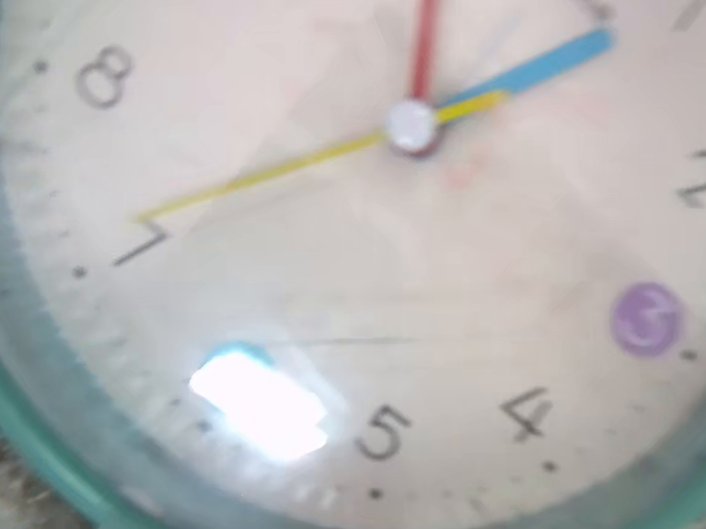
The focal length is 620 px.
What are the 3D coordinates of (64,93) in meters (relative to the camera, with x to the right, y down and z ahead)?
(-0.036, -0.022, 0.098)

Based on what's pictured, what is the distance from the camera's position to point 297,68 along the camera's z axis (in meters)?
0.096

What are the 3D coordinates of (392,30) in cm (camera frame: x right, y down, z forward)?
(0.6, -3.2, 9.4)

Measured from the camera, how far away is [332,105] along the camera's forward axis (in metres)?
0.096

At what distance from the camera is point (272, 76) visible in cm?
9.7

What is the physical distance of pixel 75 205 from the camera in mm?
99

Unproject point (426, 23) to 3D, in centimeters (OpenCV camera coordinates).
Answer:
(1.1, -3.3, 9.3)

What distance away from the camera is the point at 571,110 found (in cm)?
8.8

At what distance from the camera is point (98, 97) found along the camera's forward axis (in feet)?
0.320

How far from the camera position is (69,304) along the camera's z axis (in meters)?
0.097

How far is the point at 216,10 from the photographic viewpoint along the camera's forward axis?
0.097 metres

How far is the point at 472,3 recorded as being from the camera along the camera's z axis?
3.57 inches

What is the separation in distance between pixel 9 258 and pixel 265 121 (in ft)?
0.120

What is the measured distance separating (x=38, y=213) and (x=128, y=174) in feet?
0.040

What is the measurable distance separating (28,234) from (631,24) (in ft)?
0.289
